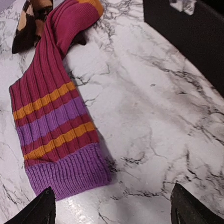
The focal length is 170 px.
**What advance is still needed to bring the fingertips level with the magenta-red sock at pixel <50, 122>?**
approx. 3.5 in

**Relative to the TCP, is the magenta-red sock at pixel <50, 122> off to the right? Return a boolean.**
false

